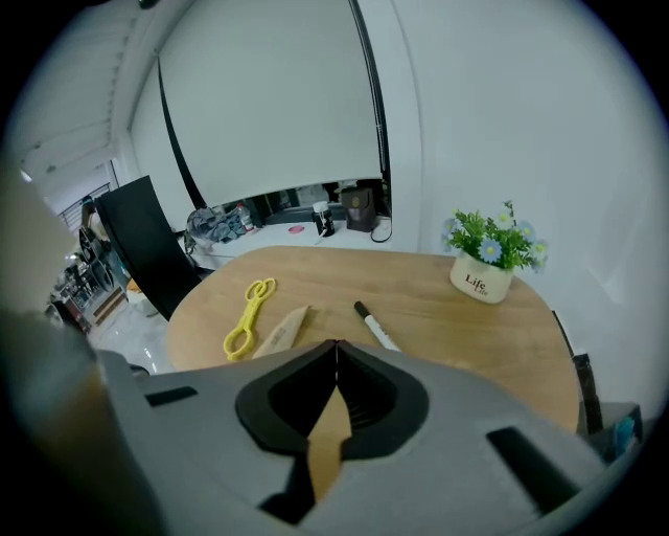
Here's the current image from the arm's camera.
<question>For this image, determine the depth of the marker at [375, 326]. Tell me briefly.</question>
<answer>The camera is 243 mm from the marker at [375, 326].</answer>
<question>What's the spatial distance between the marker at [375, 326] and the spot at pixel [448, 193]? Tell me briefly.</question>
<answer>443 mm or so.</answer>
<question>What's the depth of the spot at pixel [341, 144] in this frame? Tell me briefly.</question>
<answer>Depth: 538 mm.</answer>
